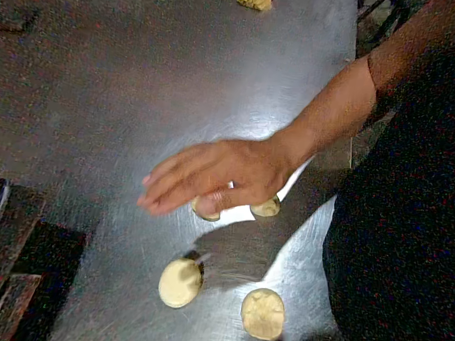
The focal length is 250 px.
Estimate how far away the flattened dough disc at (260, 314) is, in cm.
38.4
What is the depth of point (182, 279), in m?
0.392
